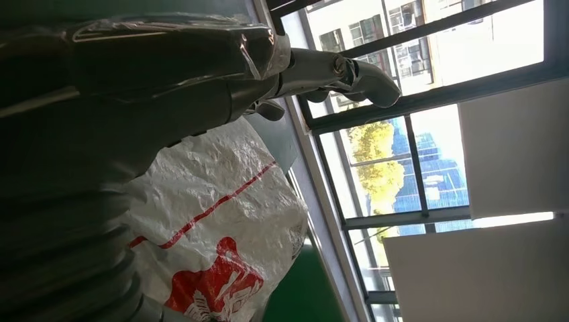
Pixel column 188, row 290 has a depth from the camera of 17.7 centimeters.
